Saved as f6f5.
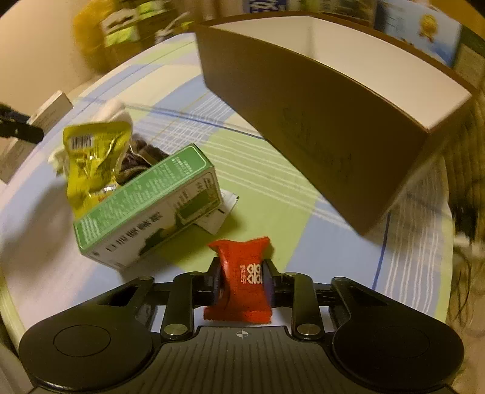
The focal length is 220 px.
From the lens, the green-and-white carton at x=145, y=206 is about 14.1 cm away.
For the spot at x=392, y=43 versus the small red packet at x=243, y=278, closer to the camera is the small red packet at x=243, y=278.
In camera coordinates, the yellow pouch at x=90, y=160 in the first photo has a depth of 19.2 cm.
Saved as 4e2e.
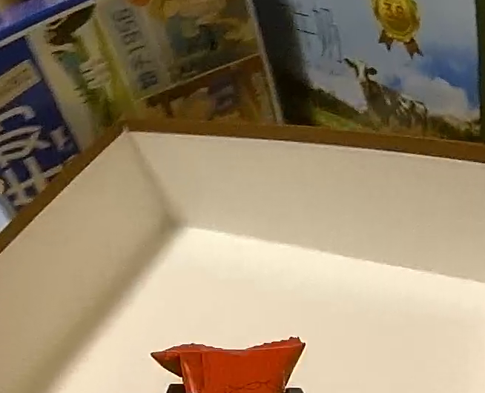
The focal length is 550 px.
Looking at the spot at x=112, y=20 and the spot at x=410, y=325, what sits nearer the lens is the spot at x=410, y=325.
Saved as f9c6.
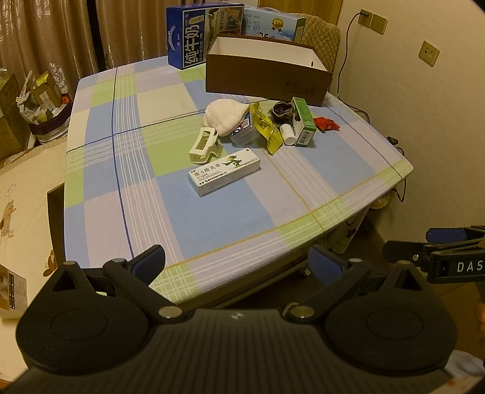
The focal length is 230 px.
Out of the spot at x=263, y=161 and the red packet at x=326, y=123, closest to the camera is the spot at x=263, y=161.
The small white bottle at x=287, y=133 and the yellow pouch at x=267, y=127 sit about 5.2 cm from each other.
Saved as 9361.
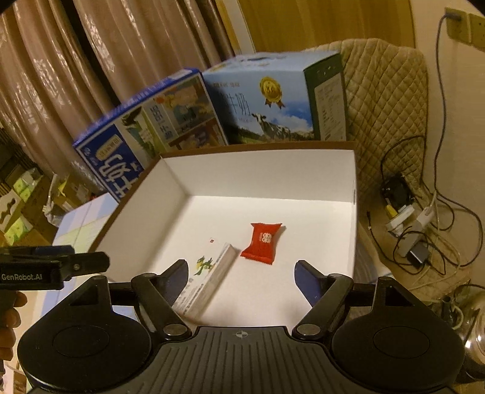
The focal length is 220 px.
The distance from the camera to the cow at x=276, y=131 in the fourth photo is 40.8 cm.
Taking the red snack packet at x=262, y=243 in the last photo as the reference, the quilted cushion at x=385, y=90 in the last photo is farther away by 15.5 cm.
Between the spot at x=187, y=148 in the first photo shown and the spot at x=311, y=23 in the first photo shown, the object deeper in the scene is the spot at x=311, y=23 in the first photo shown.
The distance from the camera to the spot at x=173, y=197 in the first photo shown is 15.2 cm.
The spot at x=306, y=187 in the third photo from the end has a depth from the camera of 39.6 cm.
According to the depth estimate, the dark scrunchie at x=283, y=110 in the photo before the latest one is 47.1 cm from the camera.
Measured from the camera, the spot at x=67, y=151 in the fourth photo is 134.5 cm away.
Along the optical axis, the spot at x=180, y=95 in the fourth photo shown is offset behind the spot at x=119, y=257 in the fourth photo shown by 6.0 cm.
